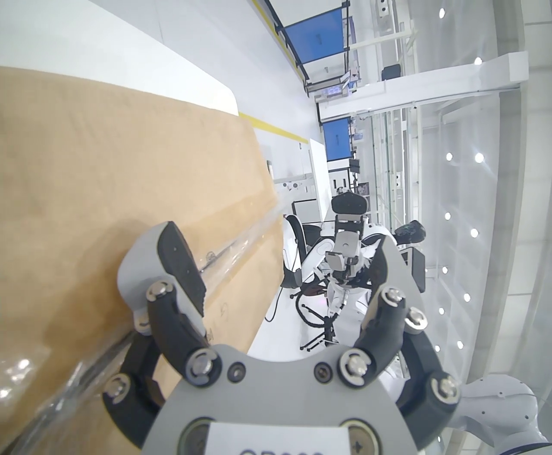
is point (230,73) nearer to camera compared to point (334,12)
yes
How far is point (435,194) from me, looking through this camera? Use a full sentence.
The z-distance from the camera to point (435,194) is 5.86 m.
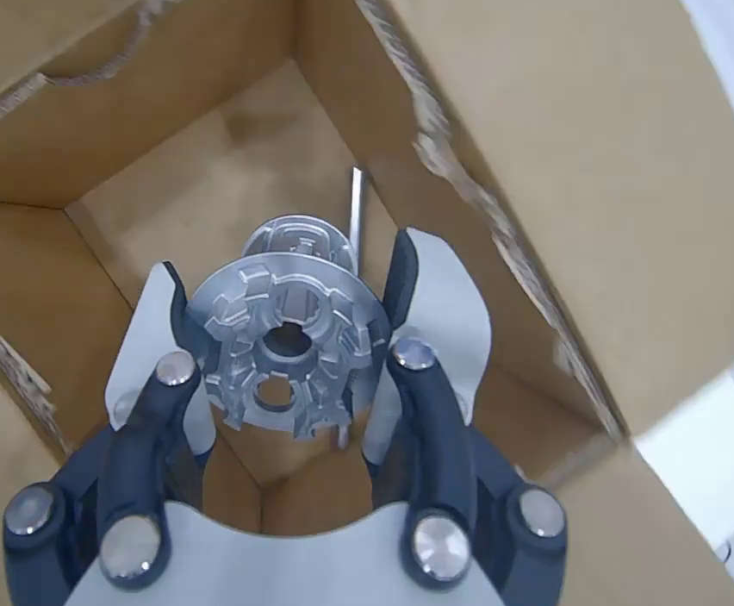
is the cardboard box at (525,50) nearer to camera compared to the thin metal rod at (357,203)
yes
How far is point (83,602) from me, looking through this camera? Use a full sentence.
The z-distance from the camera to point (83,602) is 0.06 m.
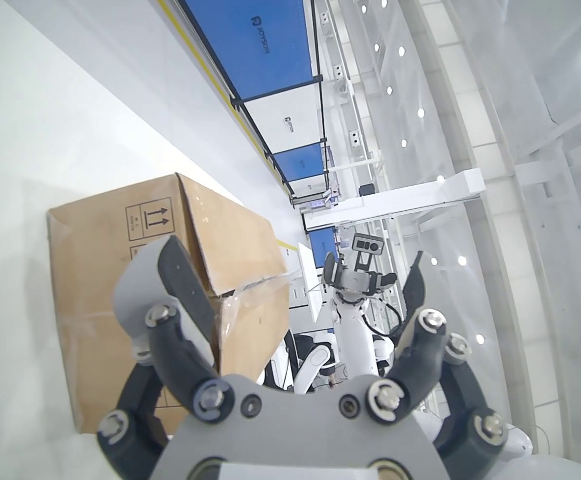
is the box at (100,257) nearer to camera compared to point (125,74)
yes
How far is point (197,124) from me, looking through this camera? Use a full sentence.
The z-distance from the camera to point (197,124) is 2.00 m.
